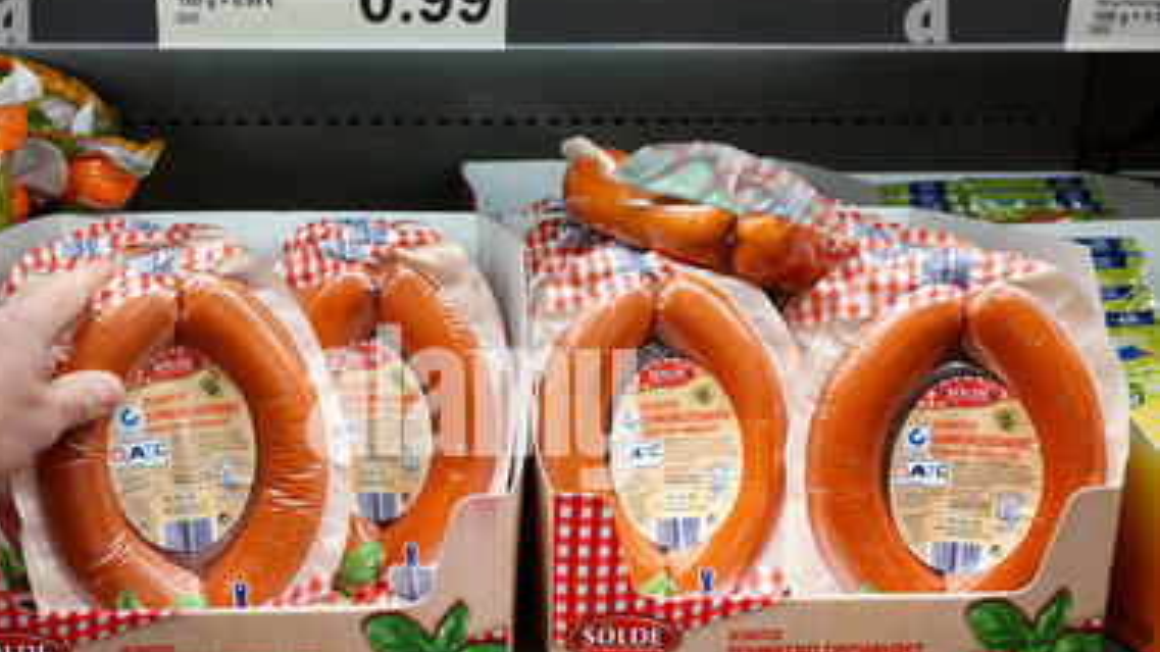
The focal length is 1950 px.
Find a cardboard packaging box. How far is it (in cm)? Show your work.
Position in the image: (782, 616)
Endpoints: (537, 506), (1106, 598)
Size in the image = √((1106 - 537)² + (598 - 506)²) = 576 px
Physical size ≈ 30.4 cm
Distance from the camera = focal length × physical size / size in the image = 1950 × 30.4 / 576 = 102.9 cm
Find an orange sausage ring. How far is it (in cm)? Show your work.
Position in the image: (276, 454)
Endpoints: (163, 607), (218, 280)
Size in the image = √((218 - 163)² + (607 - 280)²) = 332 px
Physical size ≈ 18.2 cm
Distance from the camera = focal length × physical size / size in the image = 1950 × 18.2 / 332 = 106.9 cm
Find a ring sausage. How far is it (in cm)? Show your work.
Position in the image: (276, 439)
Endpoints: (240, 286), (283, 592)
Size in the image = √((283 - 240)² + (592 - 286)²) = 309 px
Physical size ≈ 17.0 cm
Distance from the camera = focal length × physical size / size in the image = 1950 × 17.0 / 309 = 107.3 cm
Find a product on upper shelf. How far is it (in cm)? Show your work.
Position in the image: (185, 433)
Endpoints: (175, 228), (194, 604)
Size in the image = √((194 - 175)² + (604 - 228)²) = 376 px
Physical size ≈ 20.7 cm
Distance from the camera = focal length × physical size / size in the image = 1950 × 20.7 / 376 = 107.4 cm
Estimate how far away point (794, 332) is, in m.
1.15
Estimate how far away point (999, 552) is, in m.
1.08
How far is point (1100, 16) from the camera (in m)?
0.96
